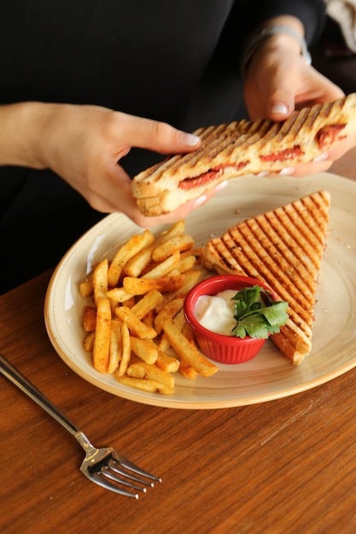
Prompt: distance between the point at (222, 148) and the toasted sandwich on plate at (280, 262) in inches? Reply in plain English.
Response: In the real scene, the point at (222, 148) and the toasted sandwich on plate at (280, 262) are separated by 4.8 in, point to point.

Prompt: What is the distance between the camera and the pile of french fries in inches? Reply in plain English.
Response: The scene depth at the pile of french fries is 25.7 in.

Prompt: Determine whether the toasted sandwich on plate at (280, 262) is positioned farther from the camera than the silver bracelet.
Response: nope

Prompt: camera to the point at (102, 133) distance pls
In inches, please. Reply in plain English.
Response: The point at (102, 133) has a depth from the camera of 24.7 in.

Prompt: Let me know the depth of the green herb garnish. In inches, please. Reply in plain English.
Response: The green herb garnish is at a depth of 24.0 in.

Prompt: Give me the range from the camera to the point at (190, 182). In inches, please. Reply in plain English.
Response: From the viewpoint of this photo, the point at (190, 182) is 24.2 in away.

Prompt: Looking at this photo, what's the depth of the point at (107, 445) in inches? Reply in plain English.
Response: The estimated depth of the point at (107, 445) from the camera is 22.9 in.

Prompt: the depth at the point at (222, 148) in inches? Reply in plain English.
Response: The camera is separated from the point at (222, 148) by 24.9 in.

